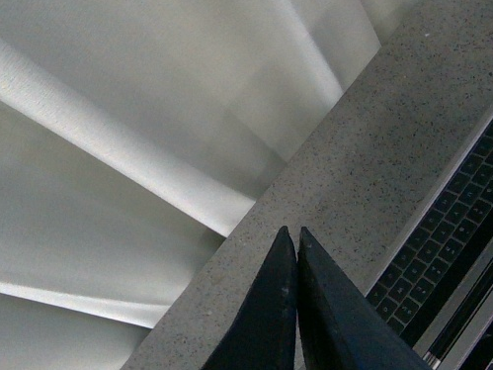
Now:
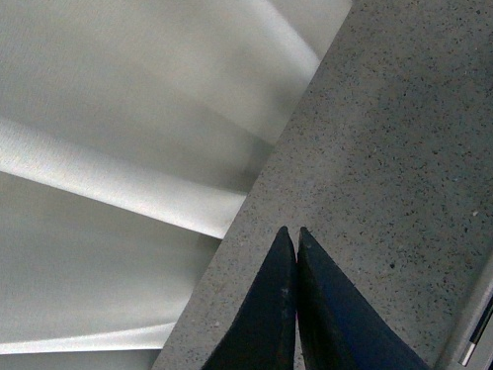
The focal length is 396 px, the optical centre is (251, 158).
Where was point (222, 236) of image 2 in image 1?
[227, 235]
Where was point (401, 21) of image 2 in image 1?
[422, 70]
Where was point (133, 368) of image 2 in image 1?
[123, 340]
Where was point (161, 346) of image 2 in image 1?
[152, 326]
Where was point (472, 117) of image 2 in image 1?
[470, 164]
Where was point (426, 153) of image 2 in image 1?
[424, 189]
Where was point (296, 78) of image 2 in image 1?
[319, 104]
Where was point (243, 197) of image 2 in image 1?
[253, 202]
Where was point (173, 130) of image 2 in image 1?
[203, 129]
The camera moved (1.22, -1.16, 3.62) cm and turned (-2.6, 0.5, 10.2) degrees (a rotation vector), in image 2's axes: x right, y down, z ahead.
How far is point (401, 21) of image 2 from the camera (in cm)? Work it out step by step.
In image 1: (422, 70)
Lens distortion: small
With the camera's turn undone = (422, 70) rotated by (2.6, -0.5, -10.2) degrees = (400, 22)
Parallax in x = 400 - 401 = -1 px, too small to triangulate
Estimated depth ≈ 35.8 cm
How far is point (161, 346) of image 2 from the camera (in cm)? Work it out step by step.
In image 1: (152, 326)
Lens distortion: small
With the camera's turn undone = (152, 326) rotated by (2.6, -0.5, -10.2) degrees = (179, 320)
Parallax in y = 320 - 346 = -26 px
Pixels from centre = 320 - 158 = 162 px
Depth = (focal length · move down - pixels from centre · move ahead) / parallax = (396 · (-1.16) - 162 · 3.62) / (-26) = (-459.36 - 586.44) / (-26) = -1045.8 / (-26) = 40.2 cm
